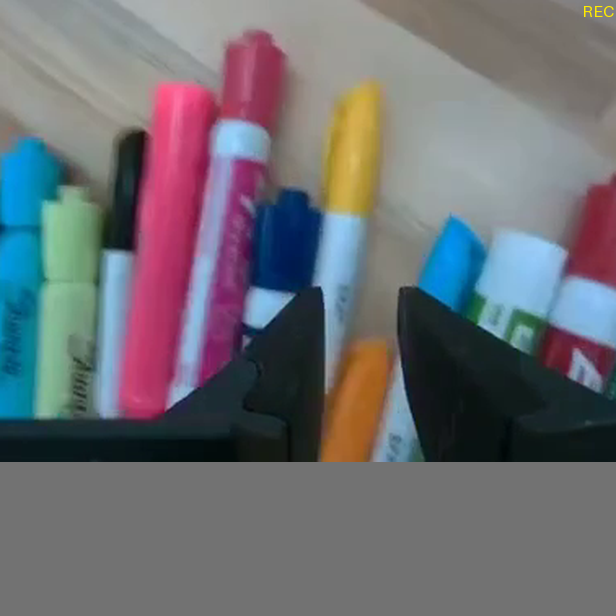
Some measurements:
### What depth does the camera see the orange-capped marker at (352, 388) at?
14.2 cm

